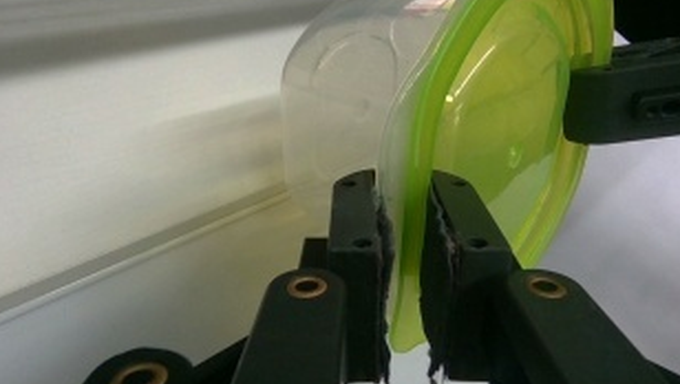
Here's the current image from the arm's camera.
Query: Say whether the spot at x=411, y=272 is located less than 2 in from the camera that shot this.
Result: nope
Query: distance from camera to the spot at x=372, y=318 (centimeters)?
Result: about 7.9 cm
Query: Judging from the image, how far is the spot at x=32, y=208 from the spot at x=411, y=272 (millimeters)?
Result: about 116 mm
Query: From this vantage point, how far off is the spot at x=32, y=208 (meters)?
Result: about 0.145 m
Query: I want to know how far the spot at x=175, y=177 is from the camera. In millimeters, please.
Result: about 169 mm
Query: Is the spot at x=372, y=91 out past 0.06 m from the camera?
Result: yep
